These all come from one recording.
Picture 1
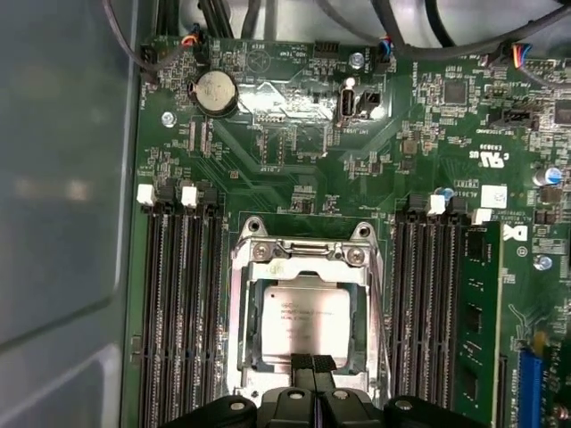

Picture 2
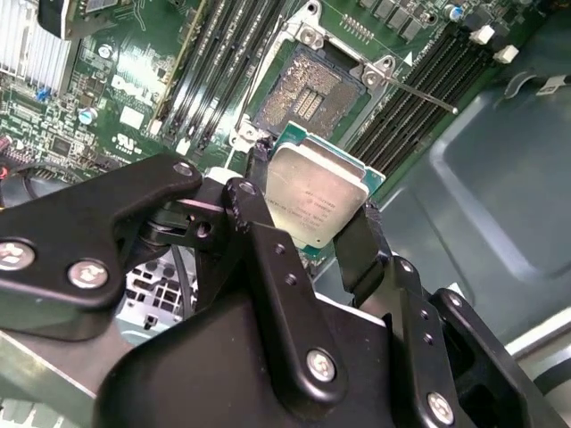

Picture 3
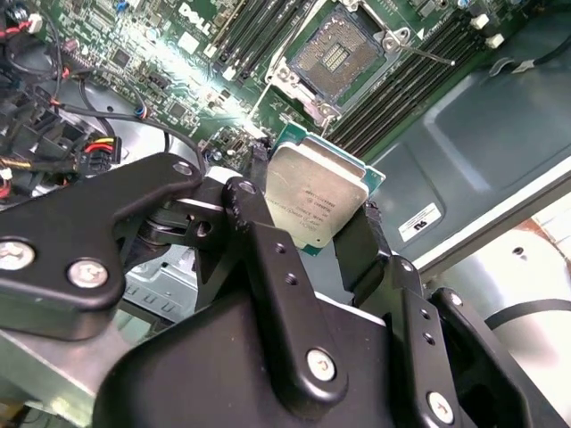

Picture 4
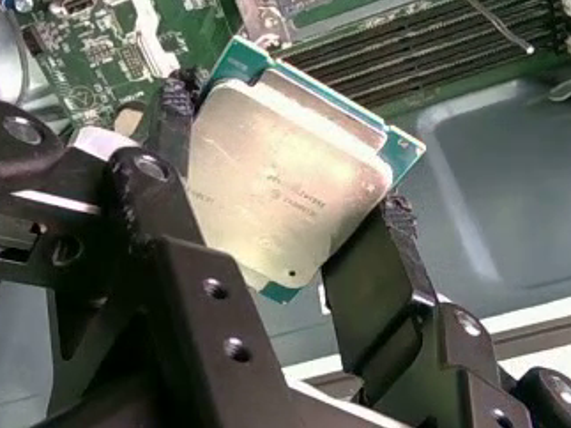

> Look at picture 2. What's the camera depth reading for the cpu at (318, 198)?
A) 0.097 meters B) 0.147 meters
B
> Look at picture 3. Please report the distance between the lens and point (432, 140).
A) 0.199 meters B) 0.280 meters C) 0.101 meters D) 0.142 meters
B
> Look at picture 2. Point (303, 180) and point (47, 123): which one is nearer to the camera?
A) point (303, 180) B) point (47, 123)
A
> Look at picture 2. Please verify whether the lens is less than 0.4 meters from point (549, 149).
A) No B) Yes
B
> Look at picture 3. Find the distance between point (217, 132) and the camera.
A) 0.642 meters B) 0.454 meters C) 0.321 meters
C
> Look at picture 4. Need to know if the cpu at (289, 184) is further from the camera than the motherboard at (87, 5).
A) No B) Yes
A
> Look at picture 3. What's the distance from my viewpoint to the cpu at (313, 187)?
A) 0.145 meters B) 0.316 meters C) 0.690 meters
A
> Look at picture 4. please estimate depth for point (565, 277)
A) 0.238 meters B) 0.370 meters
A
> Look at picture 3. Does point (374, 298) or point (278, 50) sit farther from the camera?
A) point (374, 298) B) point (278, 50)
B
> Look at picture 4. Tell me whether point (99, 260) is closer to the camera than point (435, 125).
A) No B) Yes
B
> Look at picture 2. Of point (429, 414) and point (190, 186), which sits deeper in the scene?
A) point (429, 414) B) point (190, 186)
B
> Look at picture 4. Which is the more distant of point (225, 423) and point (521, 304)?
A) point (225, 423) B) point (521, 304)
B
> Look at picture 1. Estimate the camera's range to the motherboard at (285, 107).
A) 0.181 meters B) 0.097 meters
A
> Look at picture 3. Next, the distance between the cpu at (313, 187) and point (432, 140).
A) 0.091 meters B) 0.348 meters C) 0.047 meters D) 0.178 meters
D
